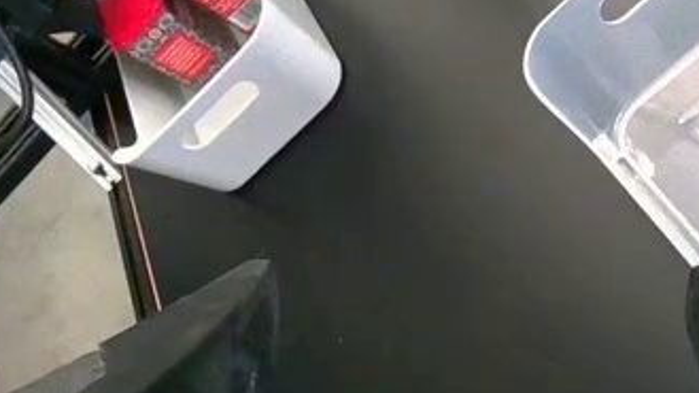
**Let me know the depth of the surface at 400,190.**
Somewhere near 15.3 in.

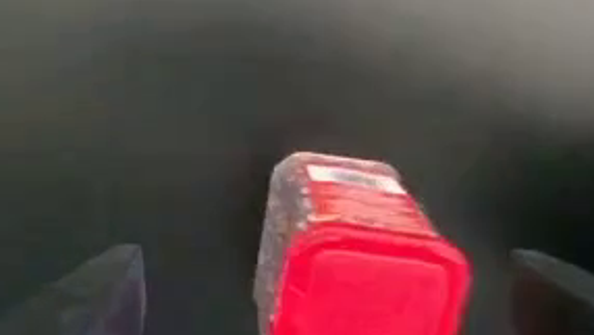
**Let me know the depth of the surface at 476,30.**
Somewhere near 9.7 in.

